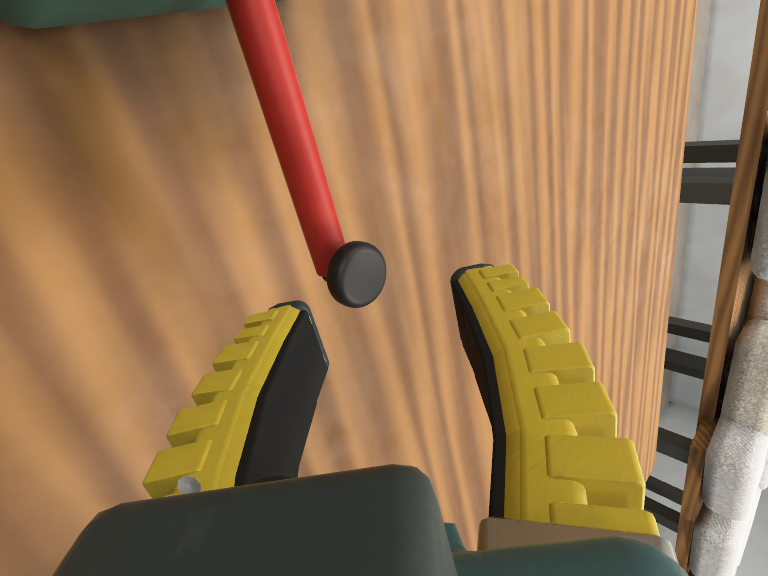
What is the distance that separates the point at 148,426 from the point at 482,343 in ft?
0.603

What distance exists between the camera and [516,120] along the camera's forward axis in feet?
1.206

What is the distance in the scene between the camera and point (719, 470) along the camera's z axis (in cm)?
179.0

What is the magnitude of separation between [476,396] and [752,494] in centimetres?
218.4

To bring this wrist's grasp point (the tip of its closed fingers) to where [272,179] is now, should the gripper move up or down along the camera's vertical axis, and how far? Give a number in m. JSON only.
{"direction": "up", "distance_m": 0.071}

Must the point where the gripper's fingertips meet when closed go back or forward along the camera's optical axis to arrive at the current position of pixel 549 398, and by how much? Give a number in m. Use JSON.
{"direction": "back", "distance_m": 0.064}

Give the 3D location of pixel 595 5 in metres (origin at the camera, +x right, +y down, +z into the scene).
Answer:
(0.210, -0.280, 0.420)

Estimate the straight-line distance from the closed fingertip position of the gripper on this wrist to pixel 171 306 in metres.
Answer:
0.121

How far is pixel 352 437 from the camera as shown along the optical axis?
30.7cm

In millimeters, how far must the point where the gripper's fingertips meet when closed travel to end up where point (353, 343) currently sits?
151

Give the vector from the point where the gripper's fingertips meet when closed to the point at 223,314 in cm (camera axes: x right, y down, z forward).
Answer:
(-8.5, 0.1, 8.1)

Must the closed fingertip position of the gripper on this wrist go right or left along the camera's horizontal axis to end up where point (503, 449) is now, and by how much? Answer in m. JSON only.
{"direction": "right", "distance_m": 0.020}

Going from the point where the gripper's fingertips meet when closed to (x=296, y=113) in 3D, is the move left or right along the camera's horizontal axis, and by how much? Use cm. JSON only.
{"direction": "left", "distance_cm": 3.3}

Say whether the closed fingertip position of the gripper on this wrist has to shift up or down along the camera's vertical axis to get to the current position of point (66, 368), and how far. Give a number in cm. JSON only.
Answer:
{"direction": "down", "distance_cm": 2.1}

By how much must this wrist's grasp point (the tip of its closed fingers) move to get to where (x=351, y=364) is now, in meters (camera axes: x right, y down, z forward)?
(-0.023, 0.039, 0.150)

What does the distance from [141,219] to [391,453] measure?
251mm

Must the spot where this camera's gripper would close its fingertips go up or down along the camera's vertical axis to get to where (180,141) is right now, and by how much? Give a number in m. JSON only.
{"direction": "up", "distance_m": 0.080}

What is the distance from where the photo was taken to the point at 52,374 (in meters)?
0.178

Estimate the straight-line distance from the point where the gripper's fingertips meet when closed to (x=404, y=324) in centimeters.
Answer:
18.0

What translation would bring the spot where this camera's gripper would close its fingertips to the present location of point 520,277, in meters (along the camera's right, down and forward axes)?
(0.038, -0.016, -0.021)
